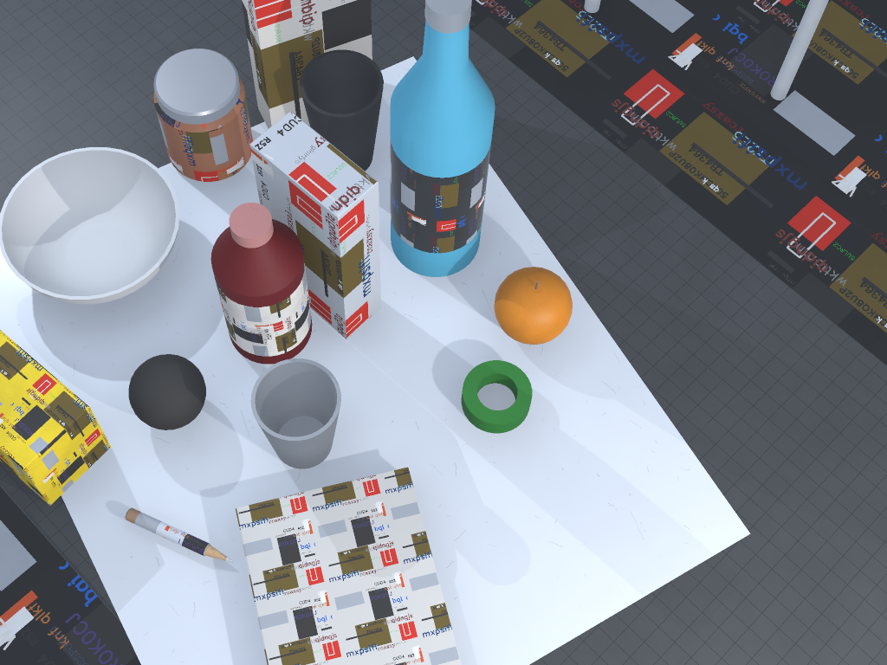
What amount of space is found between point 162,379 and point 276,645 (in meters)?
0.214

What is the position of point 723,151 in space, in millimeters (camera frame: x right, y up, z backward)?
(492, 319, -2249)

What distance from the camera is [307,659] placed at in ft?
2.988

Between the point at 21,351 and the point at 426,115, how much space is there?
0.346 meters

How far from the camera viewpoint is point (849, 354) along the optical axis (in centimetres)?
105.6

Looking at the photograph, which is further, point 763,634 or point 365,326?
point 365,326

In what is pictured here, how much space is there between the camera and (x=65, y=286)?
1.048 metres

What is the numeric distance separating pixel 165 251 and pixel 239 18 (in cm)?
28.8

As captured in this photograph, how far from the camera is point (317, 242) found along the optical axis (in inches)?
36.97

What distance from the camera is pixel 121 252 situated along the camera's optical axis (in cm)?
107.1

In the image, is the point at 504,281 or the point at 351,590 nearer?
the point at 351,590

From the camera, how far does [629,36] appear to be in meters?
2.356

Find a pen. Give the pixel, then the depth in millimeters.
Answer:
(173,534), 957 millimeters

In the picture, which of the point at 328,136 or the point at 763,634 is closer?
the point at 763,634

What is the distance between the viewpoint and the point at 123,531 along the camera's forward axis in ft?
3.173

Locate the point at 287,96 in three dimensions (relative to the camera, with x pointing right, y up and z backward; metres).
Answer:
(-0.133, 0.200, -1.087)

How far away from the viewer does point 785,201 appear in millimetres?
2206

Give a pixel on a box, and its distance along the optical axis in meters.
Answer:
(324, 218), 0.896 meters

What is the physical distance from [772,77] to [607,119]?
0.323 m
